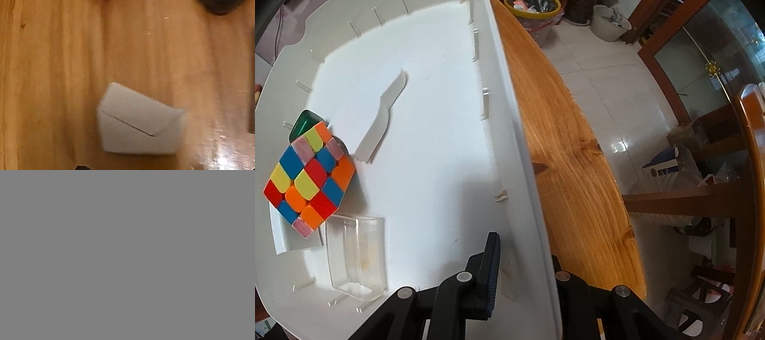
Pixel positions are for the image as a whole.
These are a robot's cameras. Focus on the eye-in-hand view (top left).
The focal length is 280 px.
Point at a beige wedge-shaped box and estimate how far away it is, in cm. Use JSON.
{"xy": [139, 125], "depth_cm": 18.2}
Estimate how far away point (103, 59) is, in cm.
21.8
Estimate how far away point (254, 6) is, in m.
0.230
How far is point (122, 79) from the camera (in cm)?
21.4
